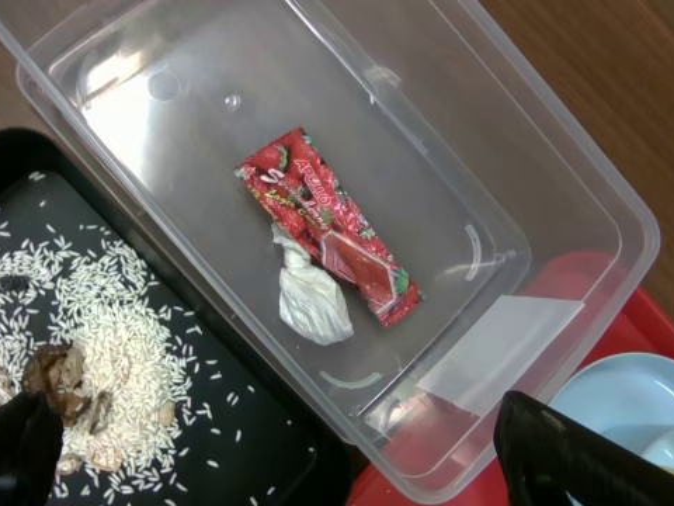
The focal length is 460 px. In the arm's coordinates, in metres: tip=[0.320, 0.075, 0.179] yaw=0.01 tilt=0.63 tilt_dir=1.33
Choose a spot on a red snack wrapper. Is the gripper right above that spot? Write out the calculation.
Red snack wrapper: pixel (288, 177)
Going straight down, the gripper lands at: (222, 354)
Gap right in the image: about 0.036 m
Gap up in the image: about 0.108 m
Image right, in the arm's axes = (cos(yaw), sin(yaw)) = (cos(0.01), sin(0.01)) = (1.000, 0.010)
Image up, in the arm's axes = (-sin(yaw), cos(yaw)) = (-0.010, 1.000)
Move = gap right * image right + gap up * image up = 0.036 * (1.000, 0.010) + 0.108 * (-0.010, 1.000) = (0.035, 0.108) m
Target = tip + move = (0.320, 0.075) + (0.035, 0.108) = (0.355, 0.183) m
Distance to move = sqrt(0.035^2 + 0.108^2) = 0.114 m
Lined up (within 0.02 m)? 0.114 >= 0.02, so no
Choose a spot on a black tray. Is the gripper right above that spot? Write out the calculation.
Black tray: pixel (301, 464)
Going straight down, the gripper lands at: (222, 354)
Gap right in the image: about 0.050 m
Gap up in the image: about -0.068 m
Image right, in the arm's axes = (cos(yaw), sin(yaw)) = (cos(0.01), sin(0.01)) = (1.000, 0.010)
Image up, in the arm's axes = (-sin(yaw), cos(yaw)) = (-0.010, 1.000)
Move = gap right * image right + gap up * image up = 0.050 * (1.000, 0.010) + (-0.068) * (-0.010, 1.000) = (0.051, -0.068) m
Target = tip + move = (0.320, 0.075) + (0.051, -0.068) = (0.371, 0.007) m
Distance to move = sqrt(0.051^2 + (-0.068)^2) = 0.085 m
Lined up (within 0.02 m)? 0.085 >= 0.02, so no
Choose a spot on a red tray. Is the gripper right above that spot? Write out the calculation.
Red tray: pixel (645, 331)
Going straight down, the gripper lands at: (222, 354)
Gap right in the image: about 0.313 m
Gap up in the image: about 0.015 m
Image right, in the arm's axes = (cos(yaw), sin(yaw)) = (cos(0.01), sin(0.01)) = (1.000, 0.010)
Image up, in the arm's axes = (-sin(yaw), cos(yaw)) = (-0.010, 1.000)
Move = gap right * image right + gap up * image up = 0.313 * (1.000, 0.010) + 0.015 * (-0.010, 1.000) = (0.313, 0.018) m
Target = tip + move = (0.320, 0.075) + (0.313, 0.018) = (0.633, 0.093) m
Distance to move = sqrt(0.313^2 + 0.018^2) = 0.314 m
Lined up (within 0.02 m)? 0.314 >= 0.02, so no
